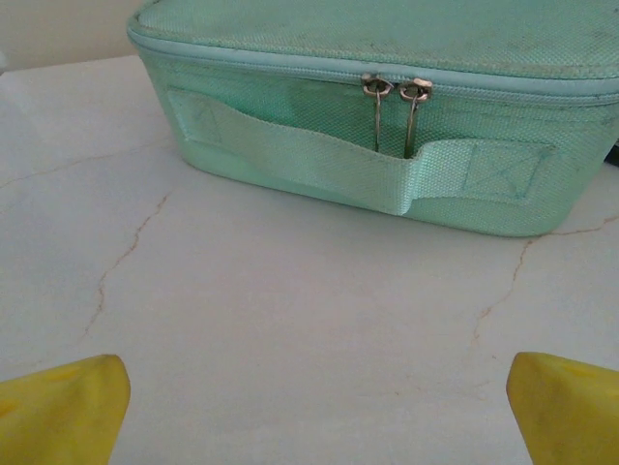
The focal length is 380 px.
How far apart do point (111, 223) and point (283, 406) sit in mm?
152

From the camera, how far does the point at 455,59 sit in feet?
0.47

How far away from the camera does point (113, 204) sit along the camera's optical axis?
0.24 metres

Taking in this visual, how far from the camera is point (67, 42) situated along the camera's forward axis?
38.3 cm

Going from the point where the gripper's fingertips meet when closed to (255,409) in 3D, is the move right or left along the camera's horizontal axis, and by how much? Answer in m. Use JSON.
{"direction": "left", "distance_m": 0.023}

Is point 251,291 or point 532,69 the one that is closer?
point 532,69

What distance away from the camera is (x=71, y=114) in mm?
317

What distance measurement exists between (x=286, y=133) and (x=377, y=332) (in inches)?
3.87

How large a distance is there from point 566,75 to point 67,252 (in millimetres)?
251

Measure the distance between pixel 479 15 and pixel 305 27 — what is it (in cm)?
7.7

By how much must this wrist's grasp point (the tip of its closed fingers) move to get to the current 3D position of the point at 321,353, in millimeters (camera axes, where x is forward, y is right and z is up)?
(69, 3, -17)

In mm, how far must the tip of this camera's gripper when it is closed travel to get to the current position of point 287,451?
66

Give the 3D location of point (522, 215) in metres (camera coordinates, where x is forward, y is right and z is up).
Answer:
(0.178, 0.100, 0.008)

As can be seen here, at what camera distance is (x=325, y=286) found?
18.5 centimetres

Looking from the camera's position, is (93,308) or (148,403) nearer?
(148,403)

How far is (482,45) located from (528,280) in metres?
0.11

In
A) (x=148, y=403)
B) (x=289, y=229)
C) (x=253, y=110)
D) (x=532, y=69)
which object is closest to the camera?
(x=532, y=69)

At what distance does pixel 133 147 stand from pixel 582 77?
0.27 m

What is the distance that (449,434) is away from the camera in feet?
0.45

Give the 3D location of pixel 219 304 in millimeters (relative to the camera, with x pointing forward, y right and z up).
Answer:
(183, -44, -35)

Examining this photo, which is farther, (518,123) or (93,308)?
(93,308)

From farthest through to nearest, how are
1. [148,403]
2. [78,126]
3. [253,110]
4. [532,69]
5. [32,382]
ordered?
[78,126], [253,110], [148,403], [532,69], [32,382]

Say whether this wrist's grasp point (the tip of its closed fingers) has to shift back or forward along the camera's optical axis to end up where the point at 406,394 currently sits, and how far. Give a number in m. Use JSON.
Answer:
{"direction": "forward", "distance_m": 0.055}

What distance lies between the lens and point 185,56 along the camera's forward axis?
17.9 centimetres

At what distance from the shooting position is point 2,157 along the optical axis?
28.5 cm

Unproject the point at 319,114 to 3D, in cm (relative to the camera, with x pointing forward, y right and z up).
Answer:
(17.1, 0.4, 5.3)

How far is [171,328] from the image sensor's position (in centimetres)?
17.7
